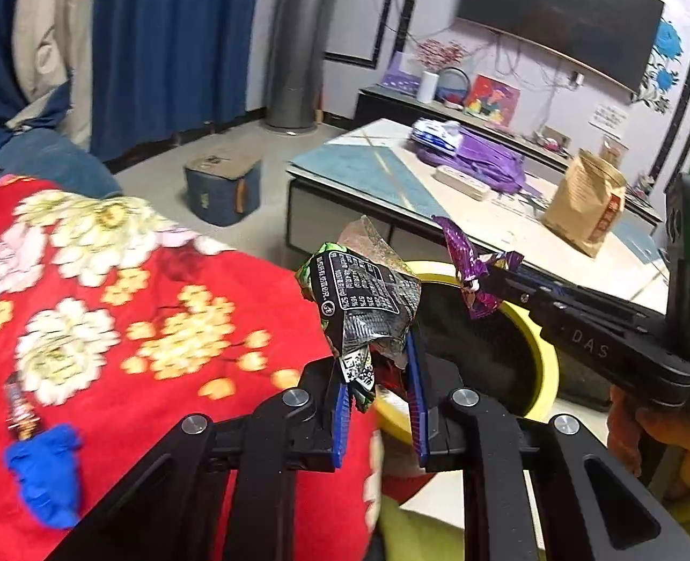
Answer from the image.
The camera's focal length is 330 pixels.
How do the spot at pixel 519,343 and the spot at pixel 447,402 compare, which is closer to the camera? The spot at pixel 447,402
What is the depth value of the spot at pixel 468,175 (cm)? ~86.8 cm
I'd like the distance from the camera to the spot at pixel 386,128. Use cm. ~117.6 cm
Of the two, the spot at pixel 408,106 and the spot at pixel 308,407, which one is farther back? The spot at pixel 408,106
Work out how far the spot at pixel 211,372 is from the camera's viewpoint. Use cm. ~21.1 cm
